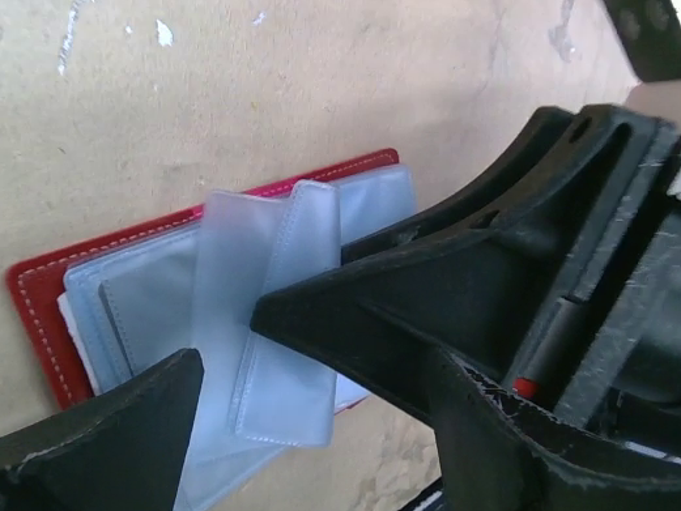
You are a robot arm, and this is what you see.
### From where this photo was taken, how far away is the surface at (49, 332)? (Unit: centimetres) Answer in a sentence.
Looking through the camera, the surface at (49, 332) is about 14.3cm away.

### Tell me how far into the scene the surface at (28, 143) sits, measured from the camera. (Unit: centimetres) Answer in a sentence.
The distance between the lens and the surface at (28, 143) is 13.7cm.

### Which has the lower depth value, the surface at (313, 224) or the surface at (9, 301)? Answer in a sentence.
Comparing the surface at (313, 224) with the surface at (9, 301), the nearer to the camera is the surface at (9, 301).

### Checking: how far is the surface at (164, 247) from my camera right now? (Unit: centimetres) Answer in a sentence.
The camera sees the surface at (164, 247) at a depth of 15.5cm.

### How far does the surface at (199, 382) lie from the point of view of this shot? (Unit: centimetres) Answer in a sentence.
As far as I can tell, the surface at (199, 382) is 14.2cm from the camera.

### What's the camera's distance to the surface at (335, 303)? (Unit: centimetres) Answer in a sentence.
The z-distance from the camera to the surface at (335, 303) is 15.4cm.

